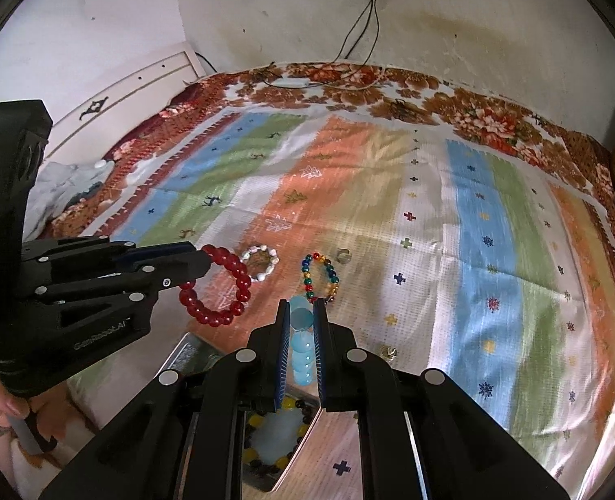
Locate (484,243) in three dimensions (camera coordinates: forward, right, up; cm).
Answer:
(31.8, 27.3, 0.9)

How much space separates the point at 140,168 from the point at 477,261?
0.775 meters

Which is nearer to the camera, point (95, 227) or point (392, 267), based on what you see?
point (392, 267)

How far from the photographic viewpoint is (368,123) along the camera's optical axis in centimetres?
57.2

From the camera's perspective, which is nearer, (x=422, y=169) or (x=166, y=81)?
(x=422, y=169)

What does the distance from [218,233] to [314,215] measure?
0.151 metres

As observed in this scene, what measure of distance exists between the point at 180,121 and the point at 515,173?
1.017m

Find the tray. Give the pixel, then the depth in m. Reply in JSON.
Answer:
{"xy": [184, 355], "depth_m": 0.204}

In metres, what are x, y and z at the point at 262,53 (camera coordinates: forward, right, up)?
(0.837, -0.194, 0.862)

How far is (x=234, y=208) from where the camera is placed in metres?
0.405

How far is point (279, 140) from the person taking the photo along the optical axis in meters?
0.540

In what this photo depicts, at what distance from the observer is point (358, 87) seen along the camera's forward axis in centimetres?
70.9

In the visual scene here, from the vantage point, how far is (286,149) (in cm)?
51.3

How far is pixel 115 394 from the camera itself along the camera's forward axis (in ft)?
0.664

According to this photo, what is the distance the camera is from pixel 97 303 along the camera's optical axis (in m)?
0.071

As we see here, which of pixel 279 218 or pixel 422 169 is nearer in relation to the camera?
pixel 279 218

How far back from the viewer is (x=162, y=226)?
15.41 inches

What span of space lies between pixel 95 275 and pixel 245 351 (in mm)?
119

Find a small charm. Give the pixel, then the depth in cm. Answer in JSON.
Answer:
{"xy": [388, 352], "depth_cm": 24.4}

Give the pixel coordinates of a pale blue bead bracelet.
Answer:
(302, 349)
